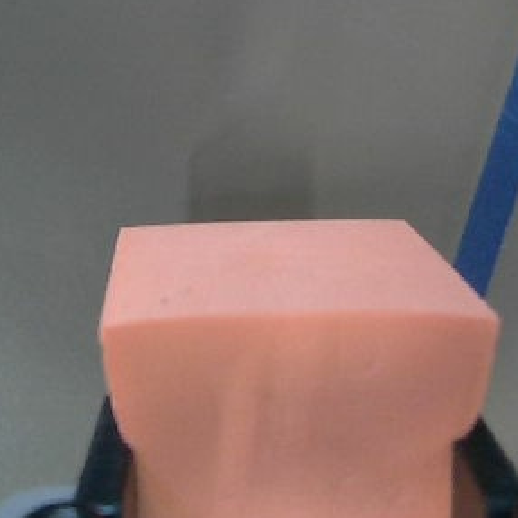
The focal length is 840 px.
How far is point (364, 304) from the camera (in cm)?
12.9
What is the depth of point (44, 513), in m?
0.111
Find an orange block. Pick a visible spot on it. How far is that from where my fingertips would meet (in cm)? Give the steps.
Where the fingertips would meet: pixel (283, 436), depth ≈ 16.0 cm
Orange block: pixel (299, 366), depth ≈ 12.6 cm
Ahead = object depth − fingertip depth = 12.6 − 16.0 = -3.4 cm
Right of the fingertips ≈ 0.0 cm
Down from the fingertips ≈ -2.3 cm
Distance = √(ahead² + right² + down²) = √((-3.4)² + 0.0² + (-2.3)²) = 4.1 cm
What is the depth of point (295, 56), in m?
0.203
